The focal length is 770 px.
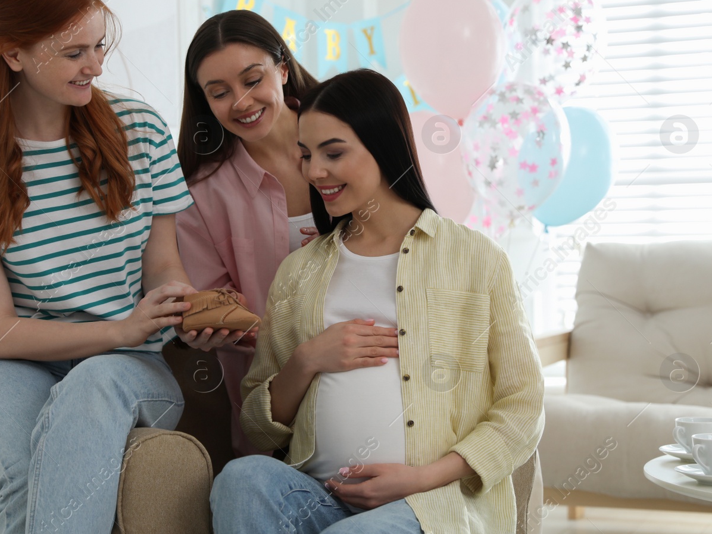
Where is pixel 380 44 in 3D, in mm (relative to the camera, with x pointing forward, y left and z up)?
(3887, -124, 1120)

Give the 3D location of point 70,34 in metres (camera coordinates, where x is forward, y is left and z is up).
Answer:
(1.31, 0.49, 0.40)

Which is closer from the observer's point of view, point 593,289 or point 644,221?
point 593,289

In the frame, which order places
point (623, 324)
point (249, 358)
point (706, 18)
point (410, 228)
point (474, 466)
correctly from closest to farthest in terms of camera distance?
point (474, 466)
point (410, 228)
point (249, 358)
point (623, 324)
point (706, 18)

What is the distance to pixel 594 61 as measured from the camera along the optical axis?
3.17m

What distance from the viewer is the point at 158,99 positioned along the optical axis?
2.90m

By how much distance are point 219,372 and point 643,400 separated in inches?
63.3

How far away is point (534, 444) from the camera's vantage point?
123cm

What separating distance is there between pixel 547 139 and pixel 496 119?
0.62ft

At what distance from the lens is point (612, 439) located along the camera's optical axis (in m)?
2.35

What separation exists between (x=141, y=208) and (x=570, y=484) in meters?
1.63

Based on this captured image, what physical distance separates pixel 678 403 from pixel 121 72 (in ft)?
7.28

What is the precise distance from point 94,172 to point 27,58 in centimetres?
23

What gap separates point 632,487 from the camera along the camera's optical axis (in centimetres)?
233

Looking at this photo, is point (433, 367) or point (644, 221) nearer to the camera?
point (433, 367)

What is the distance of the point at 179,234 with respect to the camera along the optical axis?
173 centimetres

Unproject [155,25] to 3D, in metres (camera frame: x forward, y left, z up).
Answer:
(2.88, 0.76, 0.91)

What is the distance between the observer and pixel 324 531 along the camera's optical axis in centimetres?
108

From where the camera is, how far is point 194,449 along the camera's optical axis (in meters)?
1.24

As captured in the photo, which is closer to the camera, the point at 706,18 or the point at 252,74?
the point at 252,74

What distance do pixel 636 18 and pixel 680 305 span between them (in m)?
1.52

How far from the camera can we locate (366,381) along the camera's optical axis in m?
1.28

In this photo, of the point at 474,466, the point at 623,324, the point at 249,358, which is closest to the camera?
the point at 474,466
